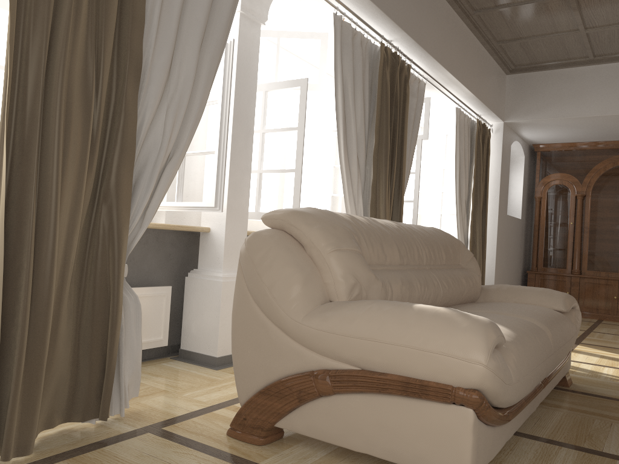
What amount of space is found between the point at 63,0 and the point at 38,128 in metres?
0.45

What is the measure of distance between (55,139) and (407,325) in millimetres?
1294

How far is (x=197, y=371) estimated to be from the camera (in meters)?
2.94

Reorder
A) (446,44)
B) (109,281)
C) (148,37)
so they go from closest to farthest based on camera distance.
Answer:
(109,281)
(148,37)
(446,44)

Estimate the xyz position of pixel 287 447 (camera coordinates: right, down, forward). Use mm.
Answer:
(-80, 785, 1948)

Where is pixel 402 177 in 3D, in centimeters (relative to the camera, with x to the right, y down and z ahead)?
(71, -41, 409)

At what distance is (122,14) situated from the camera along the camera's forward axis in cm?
205

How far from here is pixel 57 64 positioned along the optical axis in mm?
1773

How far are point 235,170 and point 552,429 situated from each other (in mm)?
2124

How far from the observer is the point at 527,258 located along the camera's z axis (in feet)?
25.3

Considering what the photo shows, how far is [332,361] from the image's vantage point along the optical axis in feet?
5.95

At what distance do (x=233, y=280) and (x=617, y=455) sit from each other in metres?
2.05

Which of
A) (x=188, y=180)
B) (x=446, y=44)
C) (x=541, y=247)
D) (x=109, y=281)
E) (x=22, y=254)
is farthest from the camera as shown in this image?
(x=541, y=247)

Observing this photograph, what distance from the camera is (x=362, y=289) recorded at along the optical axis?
204 centimetres

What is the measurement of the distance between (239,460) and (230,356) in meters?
1.36

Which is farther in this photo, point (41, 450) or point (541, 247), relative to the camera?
point (541, 247)

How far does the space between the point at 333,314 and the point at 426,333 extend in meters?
0.34

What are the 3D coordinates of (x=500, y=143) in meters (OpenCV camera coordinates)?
(2.23, -1.04, 6.28)

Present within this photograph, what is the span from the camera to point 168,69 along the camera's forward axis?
7.41ft

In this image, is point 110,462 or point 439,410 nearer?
point 439,410

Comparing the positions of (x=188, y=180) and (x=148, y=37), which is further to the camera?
(x=188, y=180)

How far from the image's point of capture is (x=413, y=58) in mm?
4363

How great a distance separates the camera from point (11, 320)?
1.71 metres
